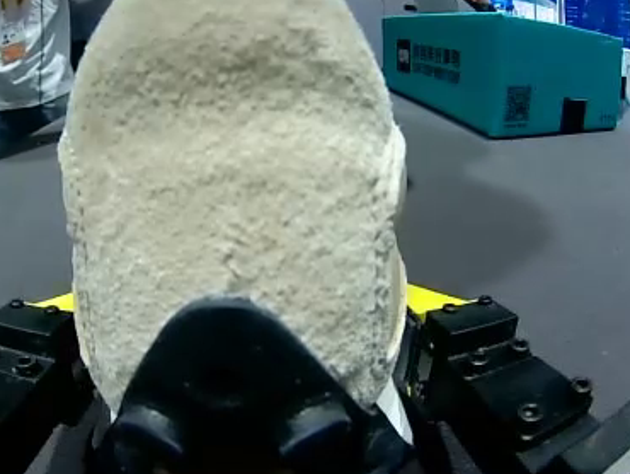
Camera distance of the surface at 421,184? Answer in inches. Maybe 11 in.
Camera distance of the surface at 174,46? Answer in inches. Maybe 2 in.
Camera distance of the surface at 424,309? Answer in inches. Maybe 4 in.
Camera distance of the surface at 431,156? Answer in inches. Maybe 13 in.
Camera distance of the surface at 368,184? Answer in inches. Maybe 3 in.
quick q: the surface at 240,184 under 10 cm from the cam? Yes
